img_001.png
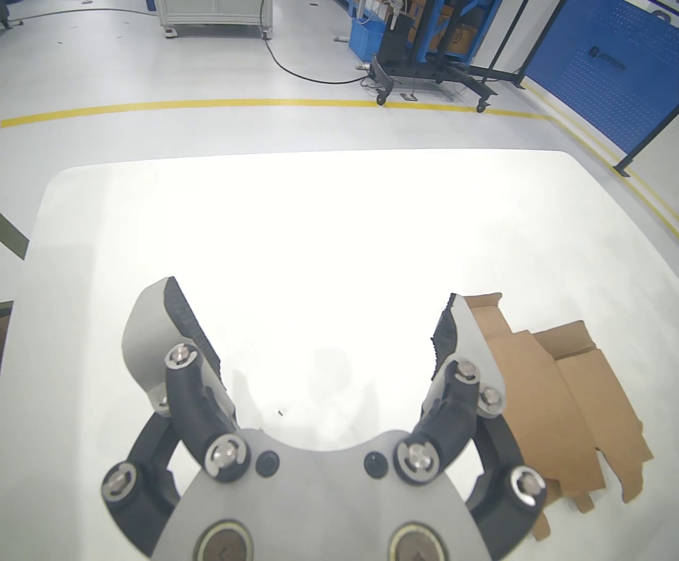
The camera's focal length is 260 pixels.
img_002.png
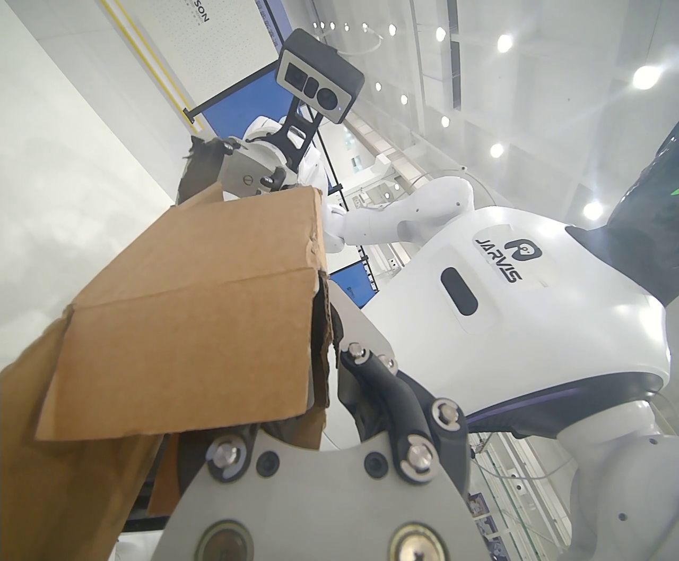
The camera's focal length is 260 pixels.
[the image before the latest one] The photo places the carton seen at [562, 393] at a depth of 21.8 centimeters.
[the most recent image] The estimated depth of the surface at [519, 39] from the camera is 314.3 centimeters.
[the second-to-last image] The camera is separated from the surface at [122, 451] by 17.8 centimeters.
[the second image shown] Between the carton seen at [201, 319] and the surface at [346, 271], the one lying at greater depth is the surface at [346, 271].
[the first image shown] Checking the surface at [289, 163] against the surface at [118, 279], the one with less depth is the surface at [118, 279].
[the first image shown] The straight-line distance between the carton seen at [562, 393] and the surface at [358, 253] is 24.2 centimeters.
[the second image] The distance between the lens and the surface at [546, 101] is 331.9 centimeters.
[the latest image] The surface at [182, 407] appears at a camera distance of 6.3 centimeters.
